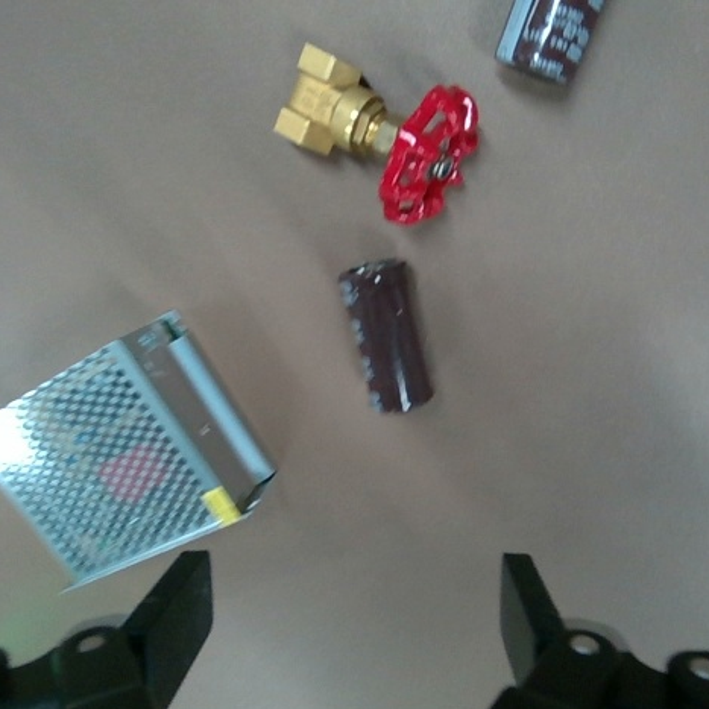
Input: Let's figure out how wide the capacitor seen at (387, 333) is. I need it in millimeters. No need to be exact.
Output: 27
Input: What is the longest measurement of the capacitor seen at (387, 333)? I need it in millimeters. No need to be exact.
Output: 65
